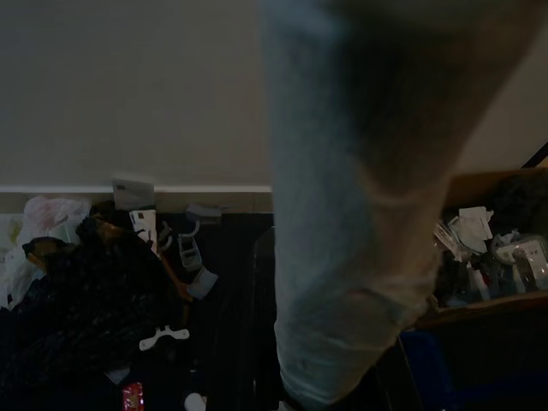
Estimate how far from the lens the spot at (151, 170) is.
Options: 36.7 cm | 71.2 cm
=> 71.2 cm
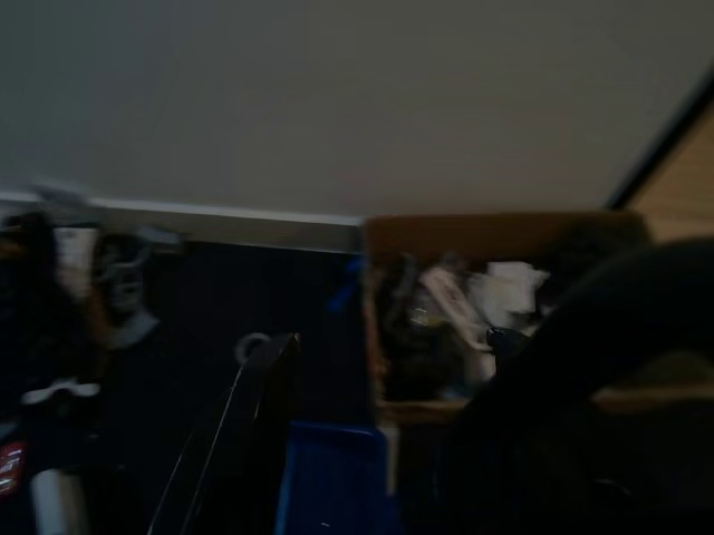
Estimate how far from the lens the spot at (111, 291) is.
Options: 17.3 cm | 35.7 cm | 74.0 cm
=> 74.0 cm
